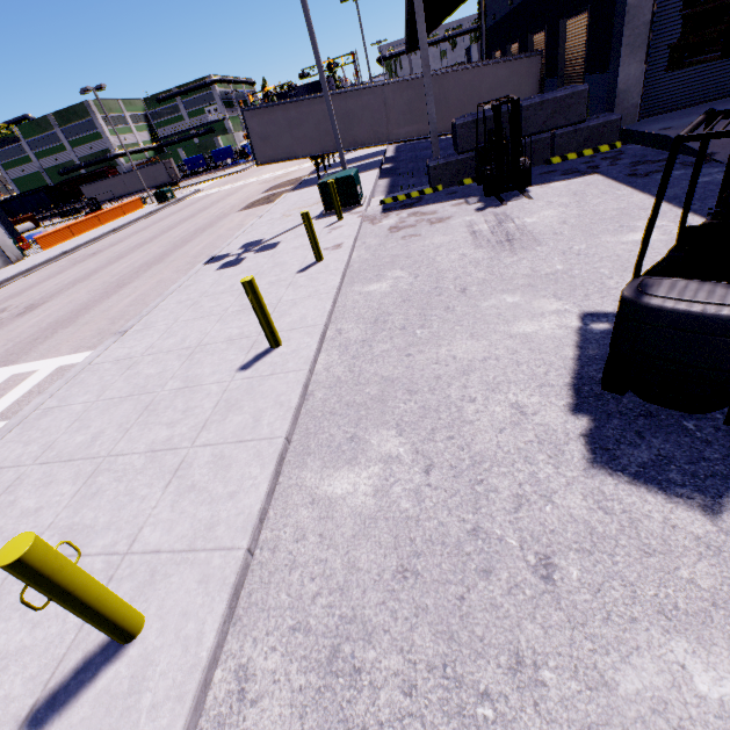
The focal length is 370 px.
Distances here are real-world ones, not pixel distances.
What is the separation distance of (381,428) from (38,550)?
2939 millimetres

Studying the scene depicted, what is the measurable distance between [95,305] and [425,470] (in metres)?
12.9

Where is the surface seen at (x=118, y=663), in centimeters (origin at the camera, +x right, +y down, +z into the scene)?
(-179, 217, 269)

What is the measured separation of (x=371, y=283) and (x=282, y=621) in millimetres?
6092

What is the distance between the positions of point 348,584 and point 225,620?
37.9 inches

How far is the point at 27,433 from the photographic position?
227 inches

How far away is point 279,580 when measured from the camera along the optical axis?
3.05 meters

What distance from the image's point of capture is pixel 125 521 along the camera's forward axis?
3783 millimetres

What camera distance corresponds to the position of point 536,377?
4256 mm

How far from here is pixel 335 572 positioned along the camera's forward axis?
9.83 ft

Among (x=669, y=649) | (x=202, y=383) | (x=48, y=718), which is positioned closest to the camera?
(x=669, y=649)

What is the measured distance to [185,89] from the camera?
239 ft

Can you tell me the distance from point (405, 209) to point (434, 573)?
11.2 meters

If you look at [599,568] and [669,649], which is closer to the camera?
[669,649]

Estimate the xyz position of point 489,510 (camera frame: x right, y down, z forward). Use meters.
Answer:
(1.04, 1.22, 3.11)

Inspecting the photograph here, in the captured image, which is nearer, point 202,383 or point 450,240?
point 202,383

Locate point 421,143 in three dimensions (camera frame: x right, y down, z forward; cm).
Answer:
(457, -1784, 2998)

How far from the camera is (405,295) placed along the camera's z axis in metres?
6.82

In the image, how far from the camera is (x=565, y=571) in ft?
8.58

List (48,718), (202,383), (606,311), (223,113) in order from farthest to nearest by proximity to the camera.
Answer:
(223,113), (202,383), (606,311), (48,718)

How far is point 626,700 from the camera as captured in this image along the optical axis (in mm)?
2045

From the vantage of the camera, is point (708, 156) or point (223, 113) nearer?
point (708, 156)

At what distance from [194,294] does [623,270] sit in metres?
9.18
